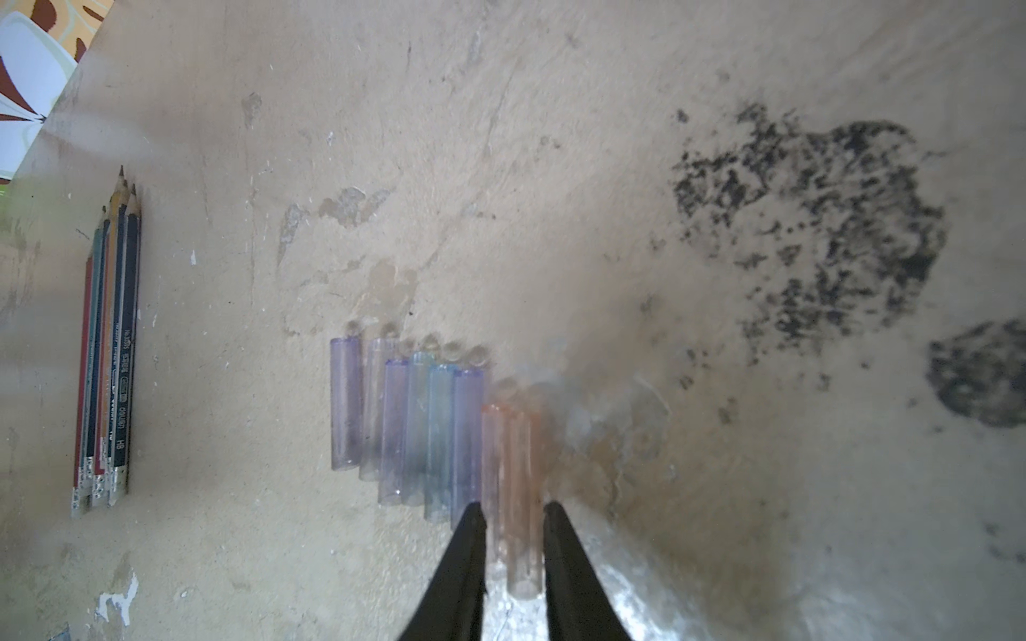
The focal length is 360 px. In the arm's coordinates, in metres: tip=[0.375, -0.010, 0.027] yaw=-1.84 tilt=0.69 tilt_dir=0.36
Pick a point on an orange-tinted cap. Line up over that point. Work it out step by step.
Orange-tinted cap: pixel (521, 500)
Spot straight below the gripper: (533, 504)
Offset right in the picture ≈ -0.003 m
Offset up in the picture ≈ 0.000 m
Picture right, in the arm's axes = (cos(yaw), sin(yaw)) = (cos(-1.84), sin(-1.84)) = (-0.266, -0.964)
Picture up, in the arm's axes = (-sin(yaw), cos(yaw)) = (0.964, -0.266)
Move = offset right × picture right + offset up × picture up = -0.003 × (-0.266, -0.964) + 0.000 × (0.964, -0.266) = (0.001, 0.003) m
Goal = tip + move = (0.375, -0.010) + (0.001, 0.003) = (0.376, -0.007) m
Distance to move = √(0.001² + 0.003²) = 0.003 m
Lined up to begin with (within 0.02 m)? 0.003 < 0.02, so yes
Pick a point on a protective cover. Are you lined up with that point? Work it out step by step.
Protective cover: pixel (410, 428)
Spot straight below the gripper: (533, 504)
Offset right in the picture ≈ -0.047 m
Offset up in the picture ≈ 0.017 m
Picture right, in the arm's axes = (cos(yaw), sin(yaw)) = (cos(-1.84), sin(-1.84)) = (-0.266, -0.964)
Picture up, in the arm's axes = (-sin(yaw), cos(yaw)) = (0.964, -0.266)
Move = offset right × picture right + offset up × picture up = -0.047 × (-0.266, -0.964) + 0.017 × (0.964, -0.266) = (0.029, 0.041) m
Goal = tip + move = (0.375, -0.010) + (0.029, 0.041) = (0.404, 0.031) m
Distance to move = √(0.029² + 0.041²) = 0.050 m
Lined up (within 0.02 m)? 0.050 ≥ 0.02, so no
